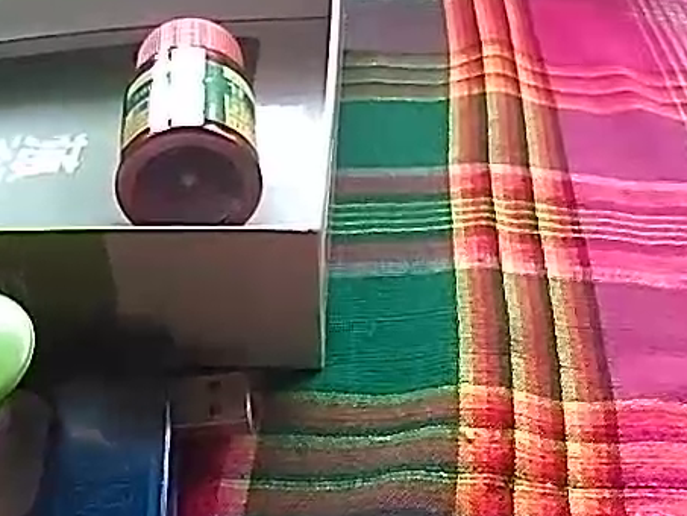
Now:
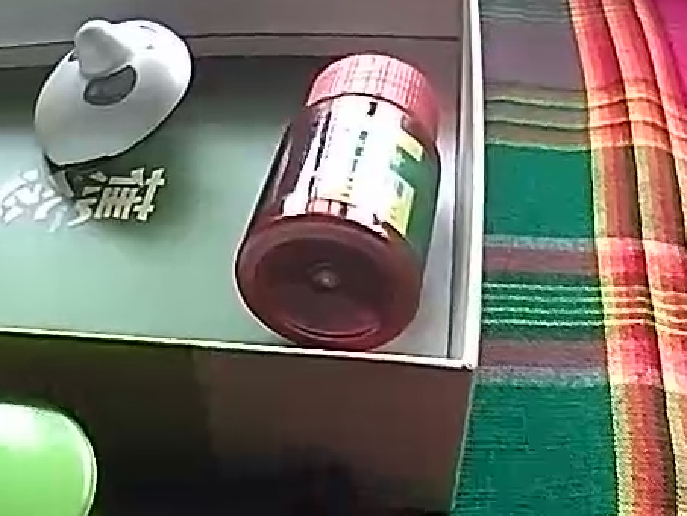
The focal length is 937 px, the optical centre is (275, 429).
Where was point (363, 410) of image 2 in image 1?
[236, 274]
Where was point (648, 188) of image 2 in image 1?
[496, 124]
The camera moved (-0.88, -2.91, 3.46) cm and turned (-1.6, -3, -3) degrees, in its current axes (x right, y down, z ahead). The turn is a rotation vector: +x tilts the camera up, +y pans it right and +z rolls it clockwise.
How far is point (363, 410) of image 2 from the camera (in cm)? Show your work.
In image 1: (236, 274)
Lens distortion: small
Without the rotation = (236, 274) rotated by (1.6, 3, 3) degrees = (294, 247)
Parallax in y = 247 − 410 = -163 px
Pixels from centre = 247 − 429 = -182 px
Depth = (focal length × move down − pixels from centre × move ahead) / parallax = (937 × (-2.91) − (-182) × 3.46) / (-163) = (-2726.67 − (-629.72)) / (-163) = -2096.95 / (-163) = 12.9 cm
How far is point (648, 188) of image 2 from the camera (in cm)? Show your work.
In image 1: (496, 124)
Lens distortion: too large to triangulate
Depth by eye ≈ 19.2 cm
